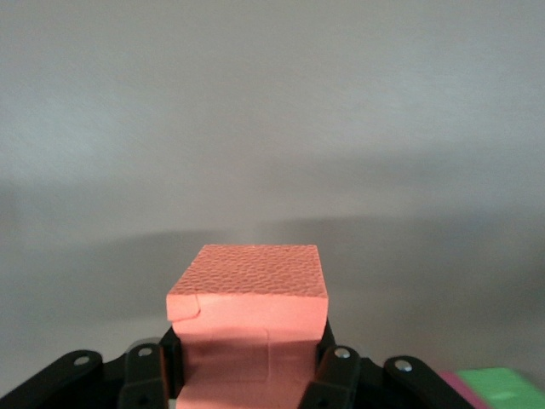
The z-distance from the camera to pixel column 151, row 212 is 27.3 centimeters.
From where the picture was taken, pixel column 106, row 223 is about 27.0 centimeters away.
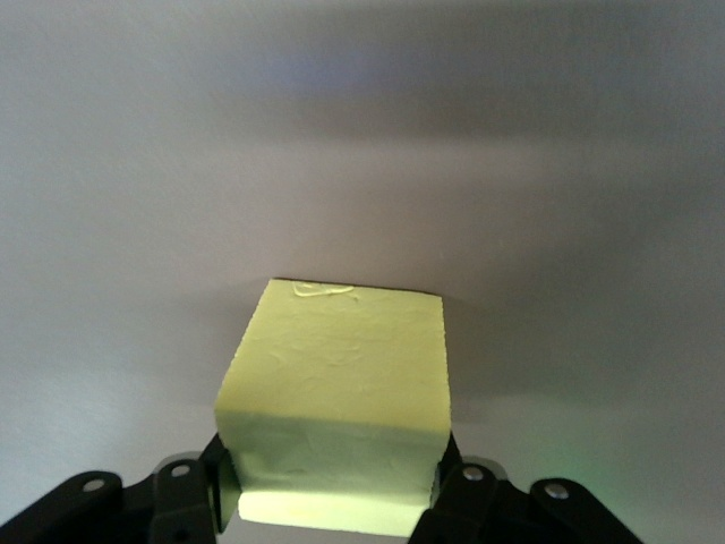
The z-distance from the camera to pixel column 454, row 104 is 12.1 centimeters.
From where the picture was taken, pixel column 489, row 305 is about 15.8 centimeters away.
